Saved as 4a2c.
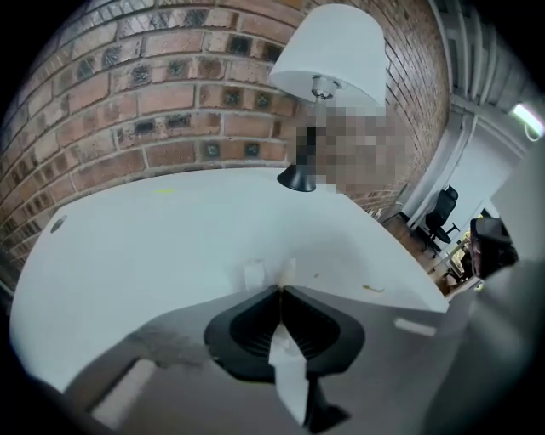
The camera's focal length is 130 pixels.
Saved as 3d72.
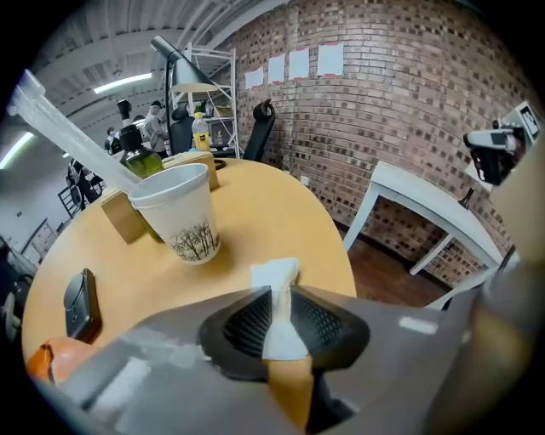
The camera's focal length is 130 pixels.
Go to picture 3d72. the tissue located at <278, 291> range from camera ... 4.2 inches
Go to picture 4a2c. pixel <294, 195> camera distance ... 10.3 inches
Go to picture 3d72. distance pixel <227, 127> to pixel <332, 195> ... 72.9 inches
